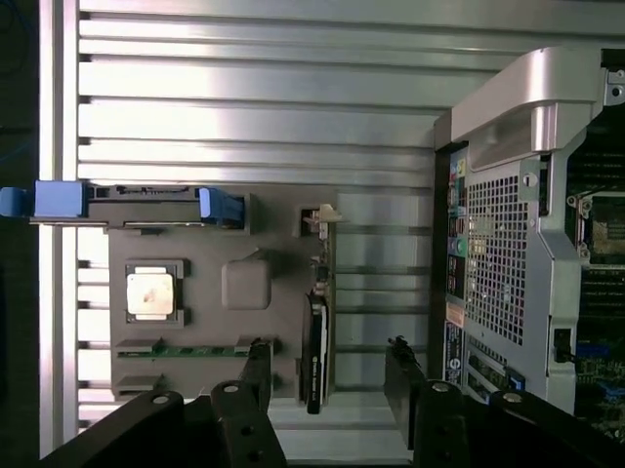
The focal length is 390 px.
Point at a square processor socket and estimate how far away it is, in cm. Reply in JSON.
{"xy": [148, 288], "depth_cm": 35.3}
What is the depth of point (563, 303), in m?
0.215
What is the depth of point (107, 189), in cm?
22.0
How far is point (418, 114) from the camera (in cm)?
37.7
